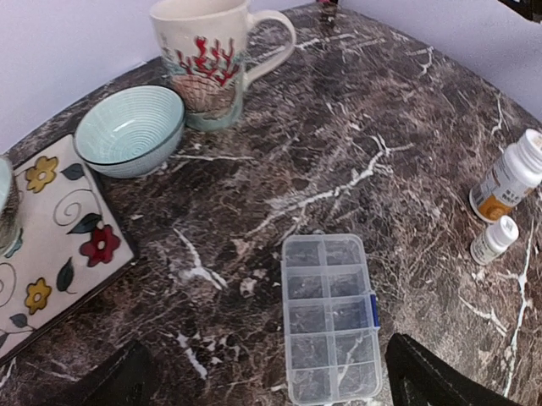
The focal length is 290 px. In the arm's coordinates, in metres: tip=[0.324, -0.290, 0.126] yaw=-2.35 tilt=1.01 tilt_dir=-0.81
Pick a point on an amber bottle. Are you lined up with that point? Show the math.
Amber bottle: at (507, 179)
Going straight down, the gripper lands at: (264, 368)
Error right in the image: about 0.233 m
Error up in the image: about 0.128 m
Image right, in the arm's axes = (cos(yaw), sin(yaw)) = (cos(-2.35), sin(-2.35)) = (-0.703, -0.711)
Image up, in the arm's axes = (-sin(yaw), cos(yaw)) = (0.711, -0.703)
Move = error right * image right + error up * image up = 0.233 * (-0.703, -0.711) + 0.128 * (0.711, -0.703) = (-0.073, -0.256) m
Goal = tip + move = (0.324, -0.290) + (-0.073, -0.256) = (0.251, -0.546) m
Length of the move = sqrt((-0.073)^2 + (-0.256)^2) = 0.266 m
Lined up (within 0.02 m)? 0.266 >= 0.02, so no
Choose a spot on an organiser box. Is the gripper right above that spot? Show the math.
Organiser box: at (330, 317)
Going straight down, the gripper lands at: (264, 368)
Error right in the image: about 0.052 m
Error up in the image: about 0.037 m
Image right, in the arm's axes = (cos(yaw), sin(yaw)) = (cos(-2.35), sin(-2.35)) = (-0.703, -0.711)
Image up, in the arm's axes = (-sin(yaw), cos(yaw)) = (0.711, -0.703)
Move = error right * image right + error up * image up = 0.052 * (-0.703, -0.711) + 0.037 * (0.711, -0.703) = (-0.010, -0.063) m
Goal = tip + move = (0.324, -0.290) + (-0.010, -0.063) = (0.314, -0.353) m
Length of the move = sqrt((-0.010)^2 + (-0.063)^2) = 0.064 m
Lined up (within 0.02 m)? 0.064 >= 0.02, so no
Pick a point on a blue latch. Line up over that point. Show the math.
Blue latch: at (373, 309)
Going straight down, the gripper lands at: (264, 368)
Error right in the image: about 0.087 m
Error up in the image: about 0.039 m
Image right, in the arm's axes = (cos(yaw), sin(yaw)) = (cos(-2.35), sin(-2.35)) = (-0.703, -0.711)
Image up, in the arm's axes = (-sin(yaw), cos(yaw)) = (0.711, -0.703)
Move = error right * image right + error up * image up = 0.087 * (-0.703, -0.711) + 0.039 * (0.711, -0.703) = (-0.033, -0.089) m
Goal = tip + move = (0.324, -0.290) + (-0.033, -0.089) = (0.291, -0.379) m
Length of the move = sqrt((-0.033)^2 + (-0.089)^2) = 0.095 m
Lined up to begin with (within 0.02 m)? 0.095 >= 0.02, so no
